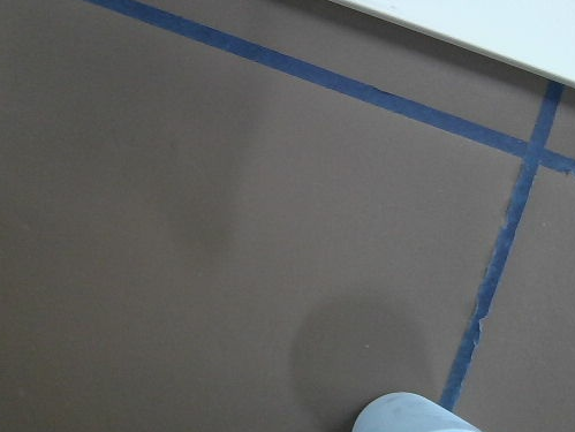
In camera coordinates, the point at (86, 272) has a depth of thirty centimetres.
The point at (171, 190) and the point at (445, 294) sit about seventeen centimetres from each other.
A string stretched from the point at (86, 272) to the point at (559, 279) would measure twenty-seven centimetres.
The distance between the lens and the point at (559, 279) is thirty-one centimetres.
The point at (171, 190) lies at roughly thirty centimetres from the camera.
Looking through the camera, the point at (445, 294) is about thirty-one centimetres away.
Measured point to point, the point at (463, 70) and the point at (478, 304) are fourteen centimetres apart.
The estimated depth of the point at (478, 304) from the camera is thirty-one centimetres.
